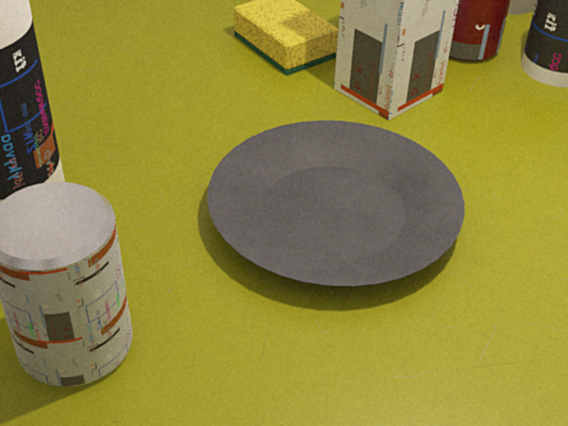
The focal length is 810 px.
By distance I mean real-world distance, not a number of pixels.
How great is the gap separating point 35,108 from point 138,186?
0.122 m

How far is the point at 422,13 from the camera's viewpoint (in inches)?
26.48

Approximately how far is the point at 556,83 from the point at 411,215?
0.252 metres

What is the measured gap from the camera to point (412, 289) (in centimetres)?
56.8

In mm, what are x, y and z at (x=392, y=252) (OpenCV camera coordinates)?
(78, 28, 584)

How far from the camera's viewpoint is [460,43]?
2.578ft

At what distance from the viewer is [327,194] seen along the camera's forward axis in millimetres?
637

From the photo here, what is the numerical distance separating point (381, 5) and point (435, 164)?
0.140 metres

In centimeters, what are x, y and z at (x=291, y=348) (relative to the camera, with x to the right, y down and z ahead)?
(0.5, 8.8, 52.5)

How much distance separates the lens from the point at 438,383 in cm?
50.8

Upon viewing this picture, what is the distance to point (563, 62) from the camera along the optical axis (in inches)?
29.72

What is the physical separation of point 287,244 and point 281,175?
0.264 feet

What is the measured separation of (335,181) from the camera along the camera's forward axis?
650mm

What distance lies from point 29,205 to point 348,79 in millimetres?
367

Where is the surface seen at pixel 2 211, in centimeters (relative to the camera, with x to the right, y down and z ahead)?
(-16.1, -0.1, 45.4)

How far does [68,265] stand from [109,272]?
33 mm

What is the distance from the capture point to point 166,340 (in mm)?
527

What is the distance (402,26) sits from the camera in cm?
66.3
